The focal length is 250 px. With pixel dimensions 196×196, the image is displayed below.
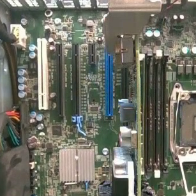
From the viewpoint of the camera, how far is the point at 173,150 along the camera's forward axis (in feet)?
1.030

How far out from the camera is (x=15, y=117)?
0.957ft

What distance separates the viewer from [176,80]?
0.319 metres

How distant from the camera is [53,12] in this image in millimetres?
326

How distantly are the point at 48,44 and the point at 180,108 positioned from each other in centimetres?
18.5

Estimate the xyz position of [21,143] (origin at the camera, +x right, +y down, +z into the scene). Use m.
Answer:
(-0.090, 0.054, 0.299)

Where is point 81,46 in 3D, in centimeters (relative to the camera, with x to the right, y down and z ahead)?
(-2.0, -6.4, 32.4)

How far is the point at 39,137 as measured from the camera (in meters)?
0.323

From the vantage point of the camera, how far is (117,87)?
0.320 meters

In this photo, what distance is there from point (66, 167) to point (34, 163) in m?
0.042

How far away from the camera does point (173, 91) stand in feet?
1.042

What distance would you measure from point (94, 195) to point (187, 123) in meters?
0.152

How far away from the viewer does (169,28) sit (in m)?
0.320

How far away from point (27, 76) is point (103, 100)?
10.1 cm
